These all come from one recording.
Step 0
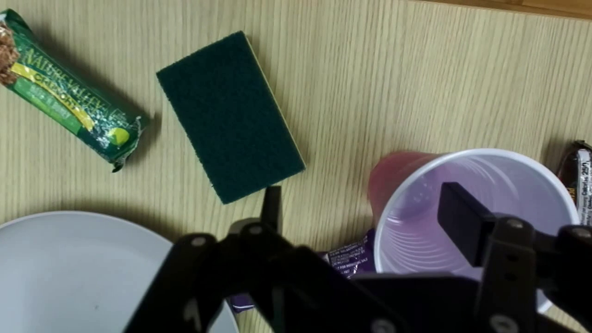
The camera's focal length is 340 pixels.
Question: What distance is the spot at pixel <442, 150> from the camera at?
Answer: about 26.8 cm

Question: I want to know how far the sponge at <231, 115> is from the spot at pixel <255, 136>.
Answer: about 2.2 cm

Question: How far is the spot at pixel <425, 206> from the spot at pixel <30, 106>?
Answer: about 32.3 cm

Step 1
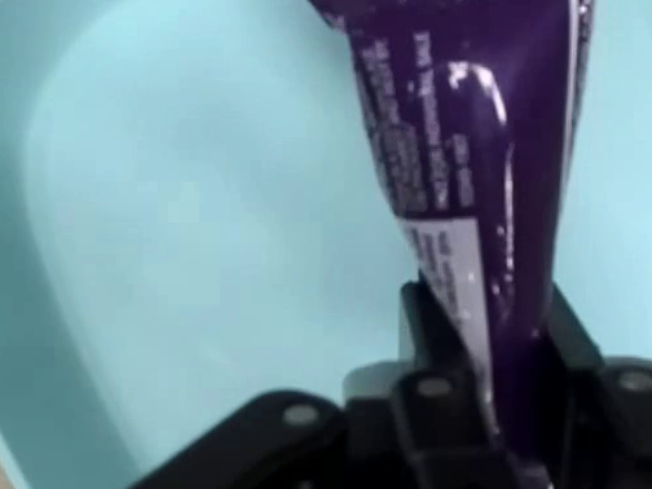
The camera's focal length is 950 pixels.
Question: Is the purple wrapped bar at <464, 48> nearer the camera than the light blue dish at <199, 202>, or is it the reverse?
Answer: the purple wrapped bar

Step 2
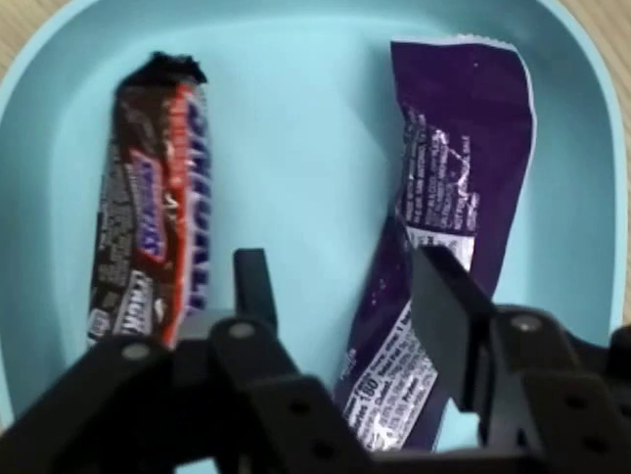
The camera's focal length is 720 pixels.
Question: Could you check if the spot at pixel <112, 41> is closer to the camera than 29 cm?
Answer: yes

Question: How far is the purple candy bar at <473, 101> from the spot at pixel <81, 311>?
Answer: about 13.4 cm

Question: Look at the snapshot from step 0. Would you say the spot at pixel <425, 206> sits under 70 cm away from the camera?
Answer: yes

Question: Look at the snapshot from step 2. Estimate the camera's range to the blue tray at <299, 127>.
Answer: about 22.5 cm

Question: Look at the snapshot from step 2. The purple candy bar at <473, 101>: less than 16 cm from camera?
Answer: no

